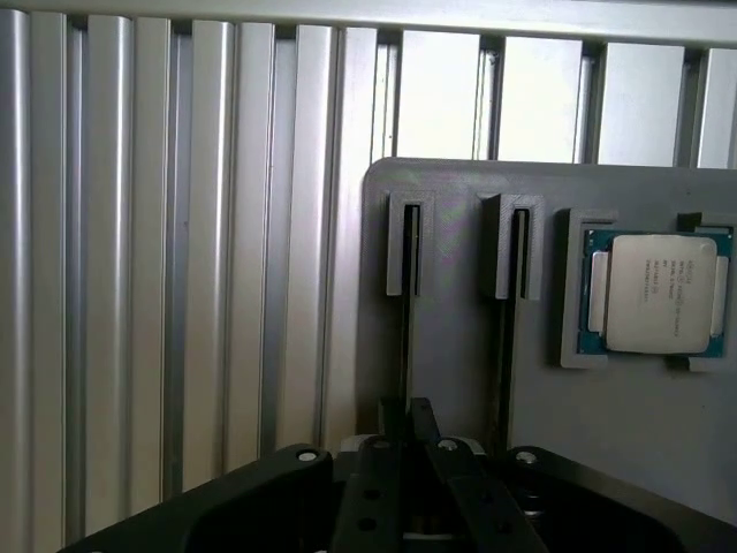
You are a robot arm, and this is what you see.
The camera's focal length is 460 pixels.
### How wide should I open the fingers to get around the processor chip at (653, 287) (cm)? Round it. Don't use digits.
Five centimetres

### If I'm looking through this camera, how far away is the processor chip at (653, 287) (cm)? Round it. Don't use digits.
Sixteen centimetres

